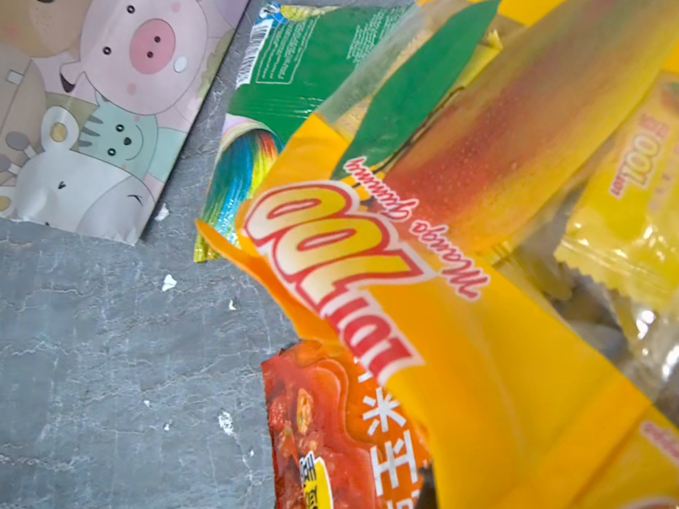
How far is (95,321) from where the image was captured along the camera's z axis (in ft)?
1.06

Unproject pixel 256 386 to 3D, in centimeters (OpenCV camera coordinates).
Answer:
(-3.6, 5.9, 24.5)

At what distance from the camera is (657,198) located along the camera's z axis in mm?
76

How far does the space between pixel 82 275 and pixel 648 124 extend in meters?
0.34

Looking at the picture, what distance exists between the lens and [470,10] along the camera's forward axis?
0.12 m

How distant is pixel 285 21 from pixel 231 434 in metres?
0.19

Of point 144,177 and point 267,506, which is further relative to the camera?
point 144,177

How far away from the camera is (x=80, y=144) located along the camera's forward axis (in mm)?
270

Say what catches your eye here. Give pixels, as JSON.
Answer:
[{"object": "yellow mango packet", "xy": [602, 118]}]

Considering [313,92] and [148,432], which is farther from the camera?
[148,432]

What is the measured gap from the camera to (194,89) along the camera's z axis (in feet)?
0.96

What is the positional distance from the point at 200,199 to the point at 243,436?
0.13 meters

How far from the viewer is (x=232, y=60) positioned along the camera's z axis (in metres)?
0.30

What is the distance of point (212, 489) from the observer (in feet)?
0.82

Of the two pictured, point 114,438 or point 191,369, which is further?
point 114,438

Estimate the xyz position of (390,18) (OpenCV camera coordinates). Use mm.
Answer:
(25, -106, 210)

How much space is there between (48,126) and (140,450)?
0.16 meters

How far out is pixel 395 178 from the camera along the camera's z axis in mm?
112
